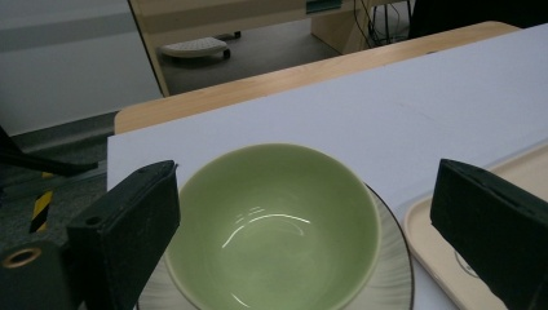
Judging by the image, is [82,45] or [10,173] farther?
[10,173]

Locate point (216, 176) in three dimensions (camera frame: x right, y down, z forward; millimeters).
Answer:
(-40, 14, 193)

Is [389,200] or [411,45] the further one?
[411,45]

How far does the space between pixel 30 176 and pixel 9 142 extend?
0.469ft

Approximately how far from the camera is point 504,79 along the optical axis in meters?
0.396

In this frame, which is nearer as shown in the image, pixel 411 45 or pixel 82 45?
pixel 411 45

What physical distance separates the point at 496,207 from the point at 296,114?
288mm

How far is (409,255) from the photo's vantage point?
0.597 ft

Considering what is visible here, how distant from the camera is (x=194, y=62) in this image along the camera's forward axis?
1684 mm

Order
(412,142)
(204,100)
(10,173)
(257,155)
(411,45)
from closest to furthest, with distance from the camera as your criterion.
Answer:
(257,155) → (412,142) → (204,100) → (411,45) → (10,173)

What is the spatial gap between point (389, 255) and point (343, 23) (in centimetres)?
169.2

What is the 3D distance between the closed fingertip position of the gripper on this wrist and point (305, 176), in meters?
0.092

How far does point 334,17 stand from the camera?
1681 millimetres

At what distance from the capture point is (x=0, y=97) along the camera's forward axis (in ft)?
3.414

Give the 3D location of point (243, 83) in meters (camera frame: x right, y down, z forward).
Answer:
(-0.049, -0.114, 0.444)

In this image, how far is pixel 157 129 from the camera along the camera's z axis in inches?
13.13

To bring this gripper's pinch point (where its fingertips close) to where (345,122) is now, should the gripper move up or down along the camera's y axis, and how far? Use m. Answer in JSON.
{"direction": "up", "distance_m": 0.047}

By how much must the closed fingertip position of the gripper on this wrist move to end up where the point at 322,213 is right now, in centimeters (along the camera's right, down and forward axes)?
(2.5, 3.5, 9.1)

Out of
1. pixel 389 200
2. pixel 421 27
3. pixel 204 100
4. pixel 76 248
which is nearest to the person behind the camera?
pixel 76 248

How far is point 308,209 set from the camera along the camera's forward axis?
8.34 inches

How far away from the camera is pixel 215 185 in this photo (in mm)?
194

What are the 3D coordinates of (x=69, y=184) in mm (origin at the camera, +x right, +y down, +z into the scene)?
(-772, 108, 1048)

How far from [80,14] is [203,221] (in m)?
1.149

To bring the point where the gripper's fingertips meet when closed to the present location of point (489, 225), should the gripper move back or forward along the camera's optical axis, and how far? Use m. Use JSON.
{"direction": "back", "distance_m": 0.042}

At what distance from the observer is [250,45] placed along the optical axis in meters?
1.837

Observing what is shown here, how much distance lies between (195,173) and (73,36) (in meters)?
1.161

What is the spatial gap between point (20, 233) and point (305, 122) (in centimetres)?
108.1
